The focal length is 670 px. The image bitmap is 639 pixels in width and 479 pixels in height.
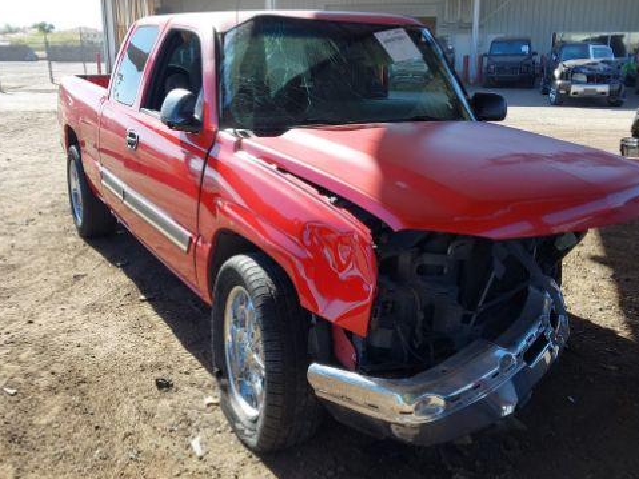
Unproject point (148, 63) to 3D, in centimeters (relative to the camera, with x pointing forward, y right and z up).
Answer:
(433, -111, 115)

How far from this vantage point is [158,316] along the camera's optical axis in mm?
4508

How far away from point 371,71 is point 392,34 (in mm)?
369

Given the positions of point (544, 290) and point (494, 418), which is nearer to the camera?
point (494, 418)

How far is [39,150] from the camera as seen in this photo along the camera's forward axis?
11.1 meters

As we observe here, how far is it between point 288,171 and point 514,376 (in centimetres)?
122

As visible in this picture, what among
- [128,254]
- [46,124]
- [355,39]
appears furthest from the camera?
[46,124]

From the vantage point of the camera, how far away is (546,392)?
3.54 metres

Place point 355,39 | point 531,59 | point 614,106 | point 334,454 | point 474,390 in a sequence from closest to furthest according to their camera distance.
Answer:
1. point 474,390
2. point 334,454
3. point 355,39
4. point 614,106
5. point 531,59

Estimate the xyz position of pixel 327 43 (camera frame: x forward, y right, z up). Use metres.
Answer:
(3.73, 0.05, 1.10)

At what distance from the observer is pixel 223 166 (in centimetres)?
311

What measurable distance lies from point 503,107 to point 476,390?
92.8 inches

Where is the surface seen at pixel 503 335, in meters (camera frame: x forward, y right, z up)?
(2.69, 0.74, -0.39)

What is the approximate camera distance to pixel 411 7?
2965 cm

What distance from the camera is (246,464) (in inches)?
117

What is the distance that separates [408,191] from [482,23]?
2903 centimetres

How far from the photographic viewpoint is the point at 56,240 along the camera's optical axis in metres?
6.12

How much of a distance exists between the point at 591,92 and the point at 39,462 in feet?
57.9

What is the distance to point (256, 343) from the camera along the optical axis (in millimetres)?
2931

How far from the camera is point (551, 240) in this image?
3291mm

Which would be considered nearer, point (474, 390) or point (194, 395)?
point (474, 390)

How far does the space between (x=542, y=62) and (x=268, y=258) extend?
2587 cm

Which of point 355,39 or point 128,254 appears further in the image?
point 128,254
